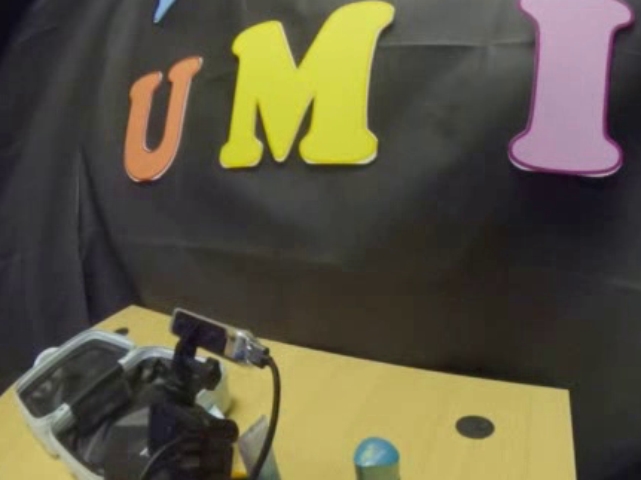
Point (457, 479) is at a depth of 51 cm.
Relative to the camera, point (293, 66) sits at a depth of 82 cm.
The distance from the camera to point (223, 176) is 93 cm.
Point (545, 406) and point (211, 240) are 71 cm apart.
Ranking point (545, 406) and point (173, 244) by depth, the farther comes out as point (173, 244).
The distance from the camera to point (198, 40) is 93 cm.
